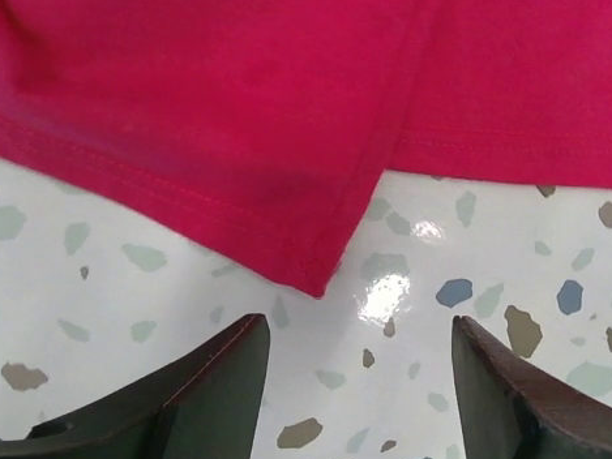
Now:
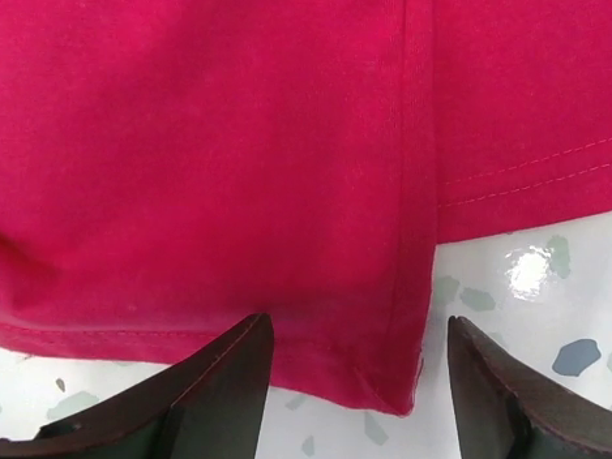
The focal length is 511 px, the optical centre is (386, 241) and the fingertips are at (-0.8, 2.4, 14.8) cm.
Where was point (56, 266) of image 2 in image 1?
[61, 72]
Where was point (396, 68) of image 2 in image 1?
[406, 24]
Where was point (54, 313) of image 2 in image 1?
[44, 112]
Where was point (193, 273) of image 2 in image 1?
[185, 123]
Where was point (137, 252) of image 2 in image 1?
[142, 88]
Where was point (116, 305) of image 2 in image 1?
[110, 124]
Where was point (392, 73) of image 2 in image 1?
[402, 27]
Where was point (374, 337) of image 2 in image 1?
[316, 226]
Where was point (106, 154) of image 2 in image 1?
out of view
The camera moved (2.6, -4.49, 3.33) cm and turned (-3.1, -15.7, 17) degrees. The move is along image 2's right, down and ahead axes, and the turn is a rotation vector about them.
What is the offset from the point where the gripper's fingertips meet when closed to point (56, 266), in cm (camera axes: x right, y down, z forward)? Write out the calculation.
Match in image 1: (61, 72)
Lens distortion: small
Without the rotation = (61, 72) rotated by (3.1, 15.7, -17) degrees = (195, 137)
Parallax in x = 195 - 56 = 139 px
Pixels from centre = 195 - 386 = -191 px
Depth = (focal length · move right - pixels from centre · move ahead) / parallax = (511 · 2.6 - (-191) · 3.33) / 139 = (1328.6 - (-636.03)) / 139 = 1964.63 / 139 = 14.1 cm
Right of the camera = (x - centre x) · depth / focal length = (56 - 386) · 14.1 / 511 = -9.1 cm
Down from the camera = (y - centre y) · depth / focal length = (266 - 241) · 14.1 / 511 = 0.7 cm
Offset = (right, down, depth) - fingertips = (-9.1, 0.7, 14.1) - (-0.8, 2.4, 14.8) = (-8.3, -1.7, -0.7) cm
Would the fingertips close on that exact spot? no
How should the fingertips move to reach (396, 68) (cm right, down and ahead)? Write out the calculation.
Match in image 1: (406, 24)
Lens distortion: small
Without the rotation = (406, 24) rotated by (3.1, 15.7, -17) degrees = (477, -34)
Parallax in y = -34 - 68 = -102 px
Pixels from centre = -34 - 241 = -275 px
Depth = (focal length · move down - pixels from centre · move ahead) / parallax = (511 · (-4.49) - (-275) · 3.33) / (-102) = (-2294.39 - (-915.75)) / (-102) = -1378.64 / (-102) = 13.5 cm
Right of the camera = (x - centre x) · depth / focal length = (396 - 386) · 13.5 / 511 = 0.3 cm
Down from the camera = (y - centre y) · depth / focal length = (68 - 241) · 13.5 / 511 = -4.6 cm
Offset = (right, down, depth) - fingertips = (0.3, -4.6, 13.5) - (-0.8, 2.4, 14.8) = (1.1, -7.0, -1.3) cm
Would the fingertips close on that exact spot? no
